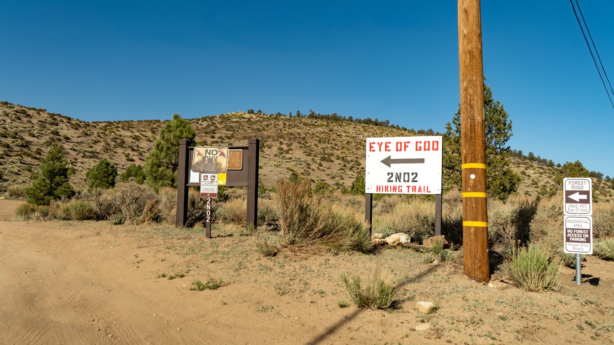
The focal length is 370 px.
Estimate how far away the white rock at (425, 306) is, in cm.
529.7
